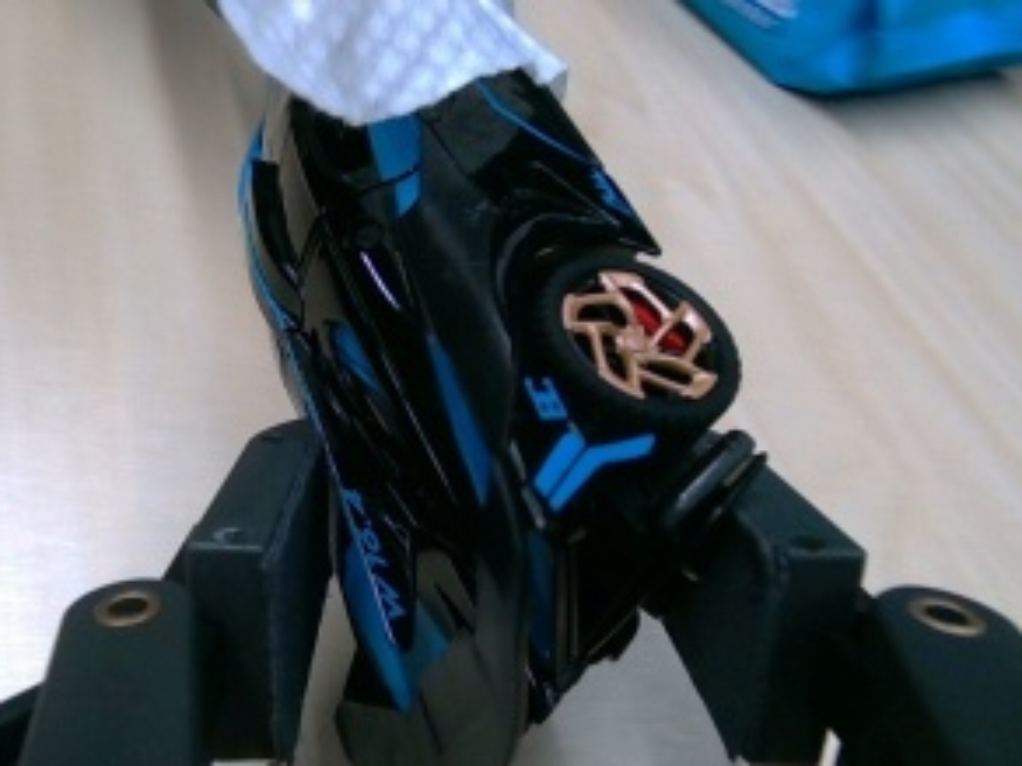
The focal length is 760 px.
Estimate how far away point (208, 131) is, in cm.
18.4
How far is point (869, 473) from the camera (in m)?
0.156
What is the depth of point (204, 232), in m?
0.165
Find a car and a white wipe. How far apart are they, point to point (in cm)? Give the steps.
Car: pixel (509, 365), depth ≈ 6.8 cm
White wipe: pixel (372, 57), depth ≈ 8.3 cm
Offset in the image plane ≈ 3.7 cm
Depth offset = 8.3 − 6.8 = 1.5 cm
Straight-line distance = √(offset in the image plane² + depth offset²) = √(3.7² + 1.5²) = 4.0 cm
